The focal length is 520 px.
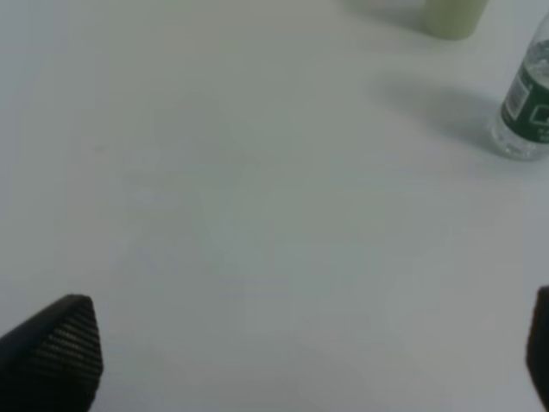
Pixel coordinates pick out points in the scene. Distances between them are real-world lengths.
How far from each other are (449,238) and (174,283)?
18.7 centimetres

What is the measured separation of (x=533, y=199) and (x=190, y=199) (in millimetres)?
247

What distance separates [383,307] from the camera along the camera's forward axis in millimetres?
329

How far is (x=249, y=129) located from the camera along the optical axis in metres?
0.425

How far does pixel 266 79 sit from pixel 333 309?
0.225 metres

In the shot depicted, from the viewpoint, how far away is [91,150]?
41.2cm

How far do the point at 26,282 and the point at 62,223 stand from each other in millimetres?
49

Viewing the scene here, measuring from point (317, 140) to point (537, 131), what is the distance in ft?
0.512

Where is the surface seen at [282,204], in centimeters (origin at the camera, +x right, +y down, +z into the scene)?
(0.6, -0.1, 37.9)

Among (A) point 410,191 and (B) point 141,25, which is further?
(B) point 141,25

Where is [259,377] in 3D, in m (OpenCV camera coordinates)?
(-0.009, 0.098, 0.302)

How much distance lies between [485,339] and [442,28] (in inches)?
11.27

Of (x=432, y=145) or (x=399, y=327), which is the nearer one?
(x=399, y=327)

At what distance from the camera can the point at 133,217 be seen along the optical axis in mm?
373

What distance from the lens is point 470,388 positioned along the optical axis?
29.8 centimetres

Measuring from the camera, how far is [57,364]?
0.349ft

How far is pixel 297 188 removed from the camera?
0.387 meters

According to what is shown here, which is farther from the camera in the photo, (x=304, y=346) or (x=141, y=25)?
(x=141, y=25)

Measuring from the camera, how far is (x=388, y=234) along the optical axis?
362 millimetres

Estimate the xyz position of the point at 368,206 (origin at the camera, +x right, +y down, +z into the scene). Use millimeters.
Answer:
(67, 1, 376)

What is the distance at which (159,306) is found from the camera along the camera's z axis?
0.330 metres
